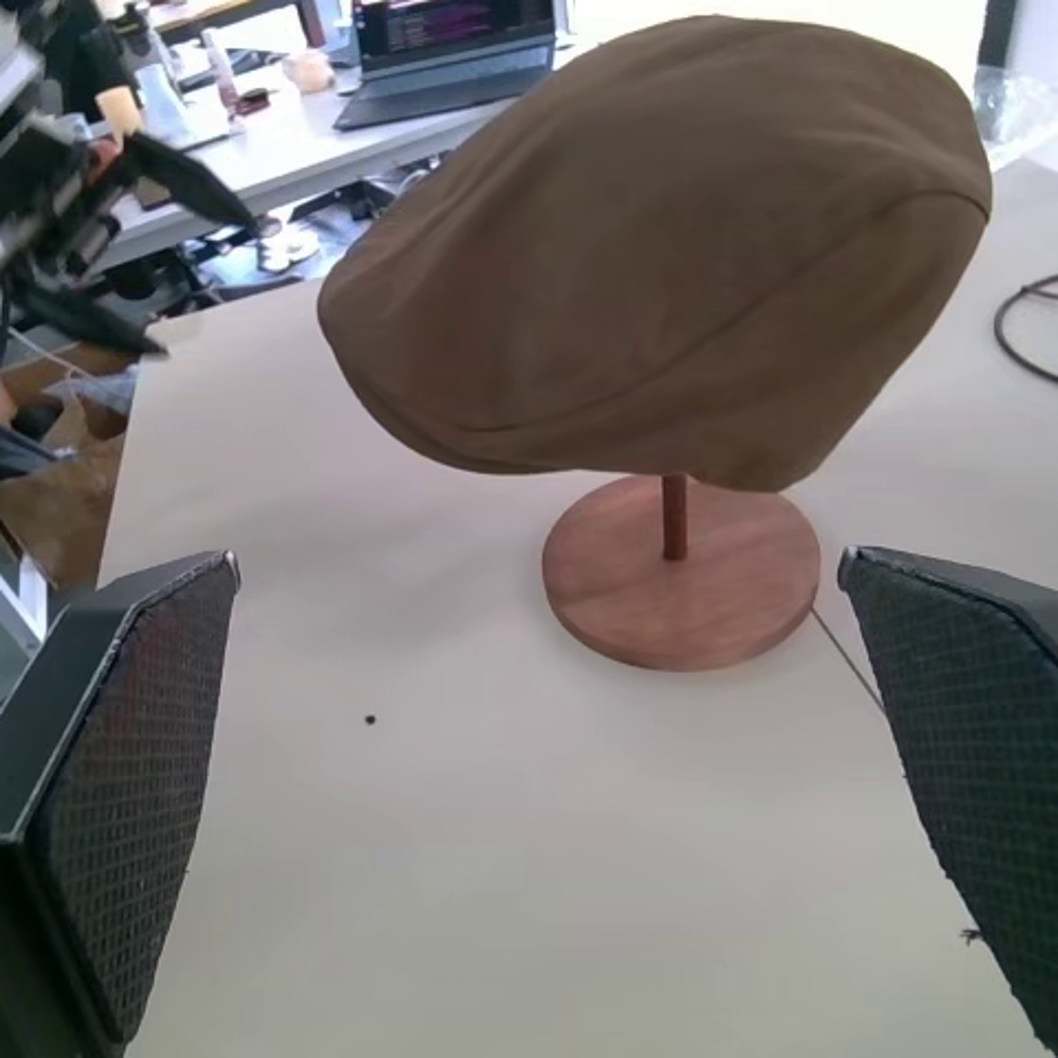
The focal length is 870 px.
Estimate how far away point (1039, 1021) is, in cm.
7.2
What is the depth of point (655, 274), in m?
0.281
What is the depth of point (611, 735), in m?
0.402
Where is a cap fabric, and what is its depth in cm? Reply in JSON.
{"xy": [684, 258], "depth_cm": 27.9}
